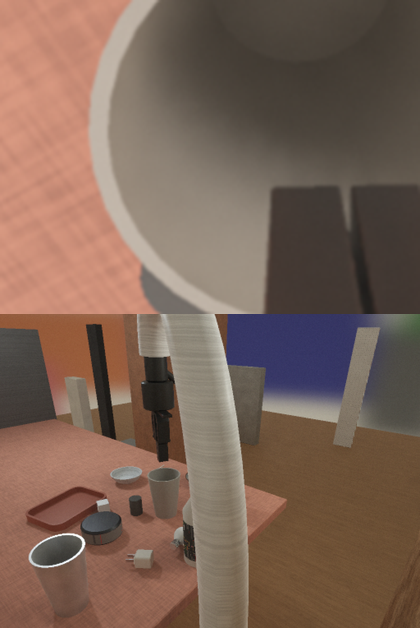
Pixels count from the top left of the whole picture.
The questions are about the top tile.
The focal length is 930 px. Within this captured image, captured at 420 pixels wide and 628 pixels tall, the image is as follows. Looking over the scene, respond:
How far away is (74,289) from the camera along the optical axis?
0.29 meters

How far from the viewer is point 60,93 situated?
0.868 ft

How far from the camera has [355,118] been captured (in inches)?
8.68

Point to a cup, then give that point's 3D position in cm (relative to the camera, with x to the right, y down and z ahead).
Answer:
[326,85], at (3.0, -1.9, 23.9)

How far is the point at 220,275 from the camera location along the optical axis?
6.66 inches

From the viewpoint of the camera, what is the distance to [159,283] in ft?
0.78

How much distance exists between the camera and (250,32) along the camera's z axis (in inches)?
9.84

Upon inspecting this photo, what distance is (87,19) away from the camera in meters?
0.26
